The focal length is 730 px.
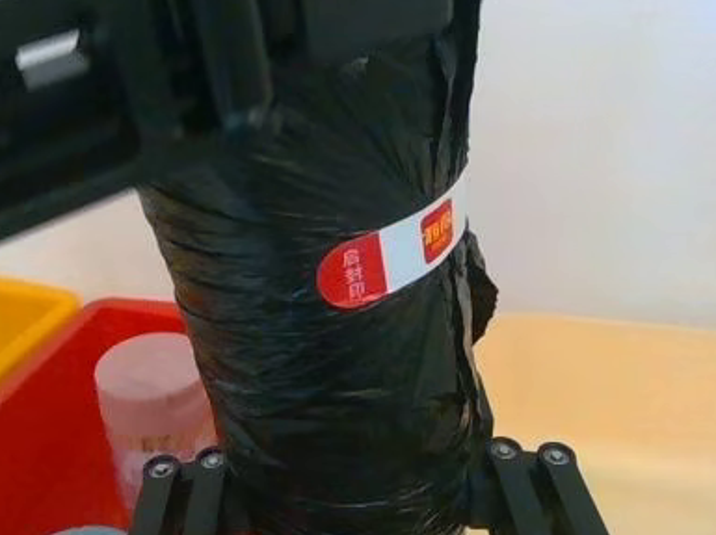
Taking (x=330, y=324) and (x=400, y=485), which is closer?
(x=330, y=324)

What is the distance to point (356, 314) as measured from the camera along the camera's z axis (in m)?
0.10

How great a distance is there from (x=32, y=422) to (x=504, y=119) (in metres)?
0.28

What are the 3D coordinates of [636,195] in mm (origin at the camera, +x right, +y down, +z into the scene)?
(145, -38, 387)

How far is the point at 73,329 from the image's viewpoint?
1.203 ft

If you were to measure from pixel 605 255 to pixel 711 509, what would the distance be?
0.14m

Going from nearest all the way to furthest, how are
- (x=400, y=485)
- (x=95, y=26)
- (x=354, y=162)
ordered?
(x=95, y=26) → (x=354, y=162) → (x=400, y=485)

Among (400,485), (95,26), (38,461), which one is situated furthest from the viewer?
(38,461)

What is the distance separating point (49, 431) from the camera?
1.137 ft

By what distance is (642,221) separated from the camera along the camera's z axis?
39.3 cm

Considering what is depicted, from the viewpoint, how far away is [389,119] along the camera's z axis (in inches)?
3.43

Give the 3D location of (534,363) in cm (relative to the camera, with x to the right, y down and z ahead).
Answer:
(8.9, 4.8, 37.7)

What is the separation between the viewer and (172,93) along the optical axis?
73 mm

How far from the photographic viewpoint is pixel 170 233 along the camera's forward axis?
9.9 cm

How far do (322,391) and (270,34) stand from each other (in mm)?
58

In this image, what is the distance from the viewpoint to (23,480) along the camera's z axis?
13.04 inches

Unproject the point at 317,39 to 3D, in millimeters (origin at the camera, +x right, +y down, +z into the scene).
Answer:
(-4, -23, 73)

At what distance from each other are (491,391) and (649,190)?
13.3 centimetres

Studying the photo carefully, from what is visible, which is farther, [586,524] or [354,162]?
[586,524]

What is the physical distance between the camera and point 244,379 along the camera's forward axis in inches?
4.47

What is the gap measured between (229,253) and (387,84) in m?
0.03

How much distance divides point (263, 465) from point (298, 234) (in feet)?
0.17

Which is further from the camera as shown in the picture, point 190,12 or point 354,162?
point 354,162
